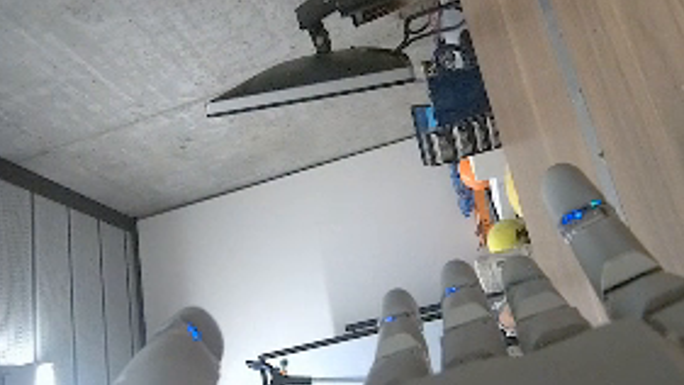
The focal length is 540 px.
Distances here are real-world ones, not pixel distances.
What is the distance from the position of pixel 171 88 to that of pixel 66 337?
998 mm

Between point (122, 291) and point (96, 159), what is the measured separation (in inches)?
25.31

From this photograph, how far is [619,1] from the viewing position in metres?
0.214

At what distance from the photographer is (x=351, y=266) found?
2.396 meters

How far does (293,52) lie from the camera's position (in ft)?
5.743

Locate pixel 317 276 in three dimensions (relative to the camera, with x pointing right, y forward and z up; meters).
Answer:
(-0.116, 2.417, -0.353)

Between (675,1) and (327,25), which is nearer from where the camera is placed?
(675,1)

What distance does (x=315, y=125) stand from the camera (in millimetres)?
2222

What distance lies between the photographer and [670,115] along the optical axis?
193 millimetres

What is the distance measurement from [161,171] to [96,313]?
0.612 metres

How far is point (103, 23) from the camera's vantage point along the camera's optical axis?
145.4cm

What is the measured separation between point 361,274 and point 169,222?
1.011 m

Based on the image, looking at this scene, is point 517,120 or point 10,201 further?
point 10,201

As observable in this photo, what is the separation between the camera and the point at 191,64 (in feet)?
5.574

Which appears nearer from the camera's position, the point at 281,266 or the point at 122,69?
the point at 122,69

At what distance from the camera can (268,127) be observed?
7.073 ft

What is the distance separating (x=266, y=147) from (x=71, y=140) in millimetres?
752

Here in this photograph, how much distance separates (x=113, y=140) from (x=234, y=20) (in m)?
0.752

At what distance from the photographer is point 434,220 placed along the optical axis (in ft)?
7.803

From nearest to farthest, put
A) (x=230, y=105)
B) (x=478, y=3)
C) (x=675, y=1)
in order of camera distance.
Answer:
(x=675, y=1) < (x=478, y=3) < (x=230, y=105)

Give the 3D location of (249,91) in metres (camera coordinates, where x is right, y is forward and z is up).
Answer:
(-0.168, 0.969, 0.164)

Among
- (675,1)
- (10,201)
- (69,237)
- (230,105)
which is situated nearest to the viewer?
(675,1)

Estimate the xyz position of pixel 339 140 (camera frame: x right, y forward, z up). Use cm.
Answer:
(-1.8, 238.9, 20.6)
